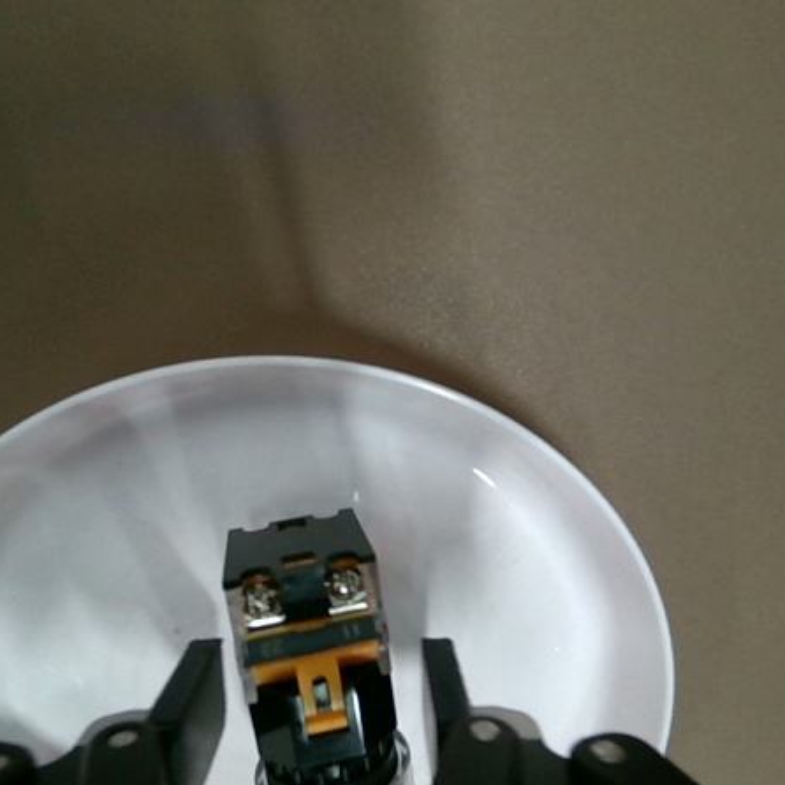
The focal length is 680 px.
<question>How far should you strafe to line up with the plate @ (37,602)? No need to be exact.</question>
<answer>Left by 65 mm</answer>
